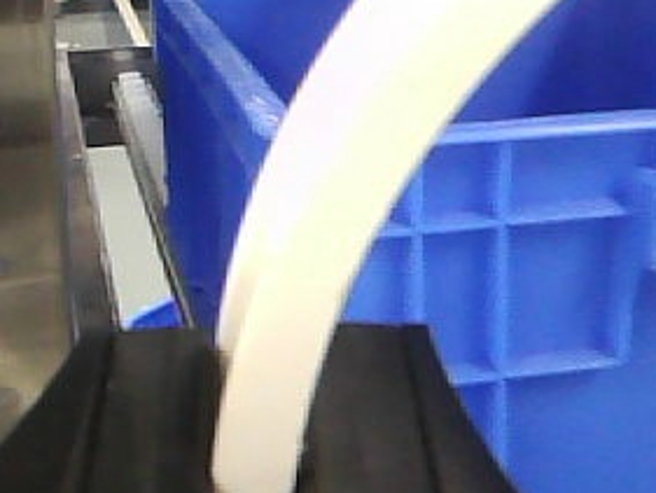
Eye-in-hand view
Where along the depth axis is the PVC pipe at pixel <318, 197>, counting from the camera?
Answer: ~0.091 m
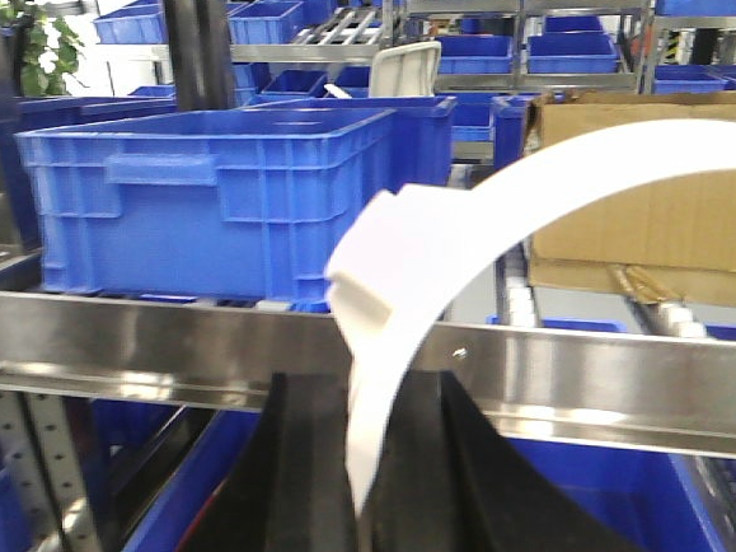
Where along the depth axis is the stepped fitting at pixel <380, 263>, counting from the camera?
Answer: ~0.104 m
